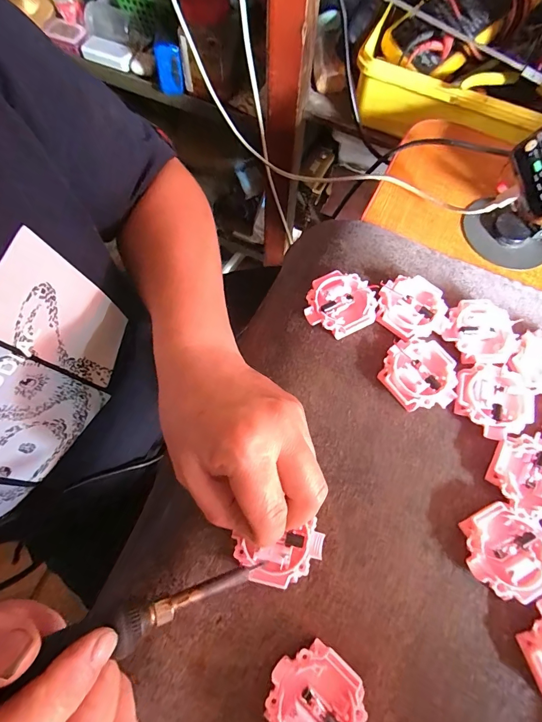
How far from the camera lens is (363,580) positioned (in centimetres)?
22.9

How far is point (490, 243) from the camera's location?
335mm

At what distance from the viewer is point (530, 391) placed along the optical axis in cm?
26.9

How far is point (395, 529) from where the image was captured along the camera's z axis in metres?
0.241

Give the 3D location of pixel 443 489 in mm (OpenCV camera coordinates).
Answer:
(119, 88, 251)

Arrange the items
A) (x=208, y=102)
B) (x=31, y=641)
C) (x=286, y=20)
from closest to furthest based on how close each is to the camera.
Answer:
(x=31, y=641)
(x=286, y=20)
(x=208, y=102)

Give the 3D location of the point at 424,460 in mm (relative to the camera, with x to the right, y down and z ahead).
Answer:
(108, 70, 256)

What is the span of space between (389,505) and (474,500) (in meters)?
0.060

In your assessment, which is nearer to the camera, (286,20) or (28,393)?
(28,393)

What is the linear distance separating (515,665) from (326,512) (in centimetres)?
13.8

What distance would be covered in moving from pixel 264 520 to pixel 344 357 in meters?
0.142

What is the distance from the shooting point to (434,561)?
0.234m

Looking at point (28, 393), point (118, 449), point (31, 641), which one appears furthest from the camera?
point (118, 449)

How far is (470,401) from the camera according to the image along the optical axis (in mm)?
260

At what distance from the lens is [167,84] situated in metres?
0.611

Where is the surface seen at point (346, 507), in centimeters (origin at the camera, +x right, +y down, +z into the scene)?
(5.1, 9.8, 24.4)

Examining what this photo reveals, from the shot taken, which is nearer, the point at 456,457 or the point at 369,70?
the point at 456,457

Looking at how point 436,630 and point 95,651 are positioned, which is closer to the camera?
point 95,651

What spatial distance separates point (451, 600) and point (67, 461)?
1.002ft

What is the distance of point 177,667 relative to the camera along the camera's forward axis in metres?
0.209

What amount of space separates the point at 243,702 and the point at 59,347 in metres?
0.246

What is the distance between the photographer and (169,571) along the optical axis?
225 mm

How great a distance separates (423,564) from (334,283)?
0.206m
